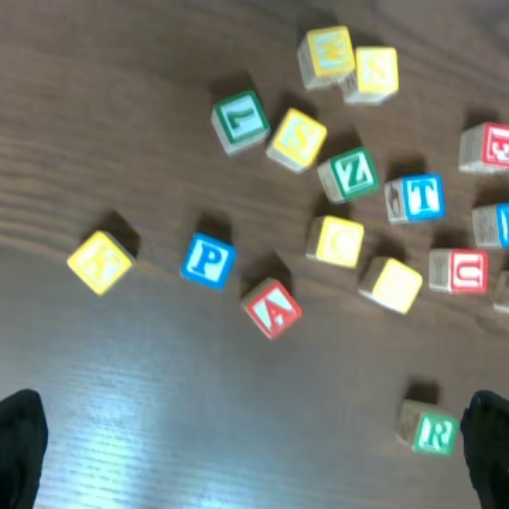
Query: Which side of the frame should the arm head for if it wants to touch the yellow block @ (340,232): right or left?
Result: right
Query: With x increasing rightward in the image, would sorting the list [the yellow block @ (340,232), the blue block @ (208,263)] by descending x leave it unchanged?
Result: yes
